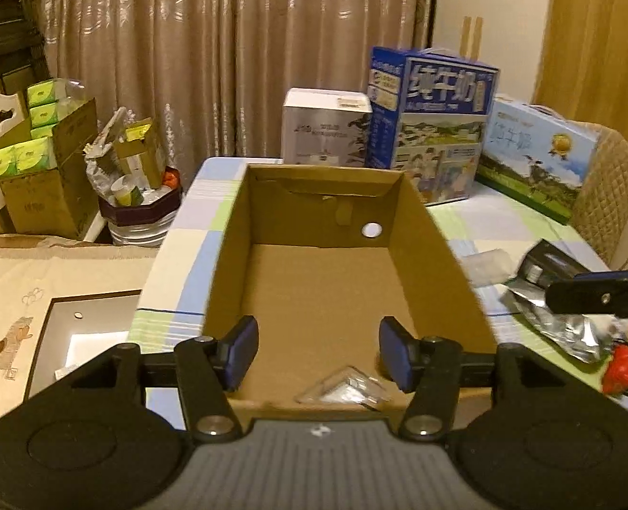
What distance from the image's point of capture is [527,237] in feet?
1.922

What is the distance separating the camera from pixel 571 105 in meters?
0.682

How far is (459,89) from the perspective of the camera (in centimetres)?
50.8

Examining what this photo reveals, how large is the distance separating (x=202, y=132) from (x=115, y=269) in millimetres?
958

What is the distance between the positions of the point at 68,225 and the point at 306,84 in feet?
3.689

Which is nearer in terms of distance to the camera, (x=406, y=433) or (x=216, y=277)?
(x=406, y=433)

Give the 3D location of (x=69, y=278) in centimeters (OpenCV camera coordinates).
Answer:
(-65.8, 7.2, 79.2)

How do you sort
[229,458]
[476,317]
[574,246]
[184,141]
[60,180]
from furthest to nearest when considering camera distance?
[184,141]
[60,180]
[574,246]
[476,317]
[229,458]

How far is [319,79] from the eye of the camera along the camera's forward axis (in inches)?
56.98

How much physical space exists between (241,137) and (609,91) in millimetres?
1467

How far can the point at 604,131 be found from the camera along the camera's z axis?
683mm

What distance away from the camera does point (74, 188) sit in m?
0.942

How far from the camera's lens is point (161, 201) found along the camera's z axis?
1.048 metres

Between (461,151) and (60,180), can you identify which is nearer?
(461,151)

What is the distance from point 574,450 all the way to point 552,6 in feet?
3.066

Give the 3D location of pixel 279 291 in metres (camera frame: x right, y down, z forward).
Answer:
(-0.044, 0.047, 0.448)

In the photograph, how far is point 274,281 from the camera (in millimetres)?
461

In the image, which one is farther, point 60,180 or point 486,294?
point 60,180

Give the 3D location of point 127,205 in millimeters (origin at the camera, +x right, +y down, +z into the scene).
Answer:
(-583, -147, 994)

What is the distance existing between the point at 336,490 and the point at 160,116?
175.1 cm

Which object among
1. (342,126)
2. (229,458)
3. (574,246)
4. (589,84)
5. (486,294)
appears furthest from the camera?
(589,84)

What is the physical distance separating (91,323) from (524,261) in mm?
823

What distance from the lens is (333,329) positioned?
1.329 feet
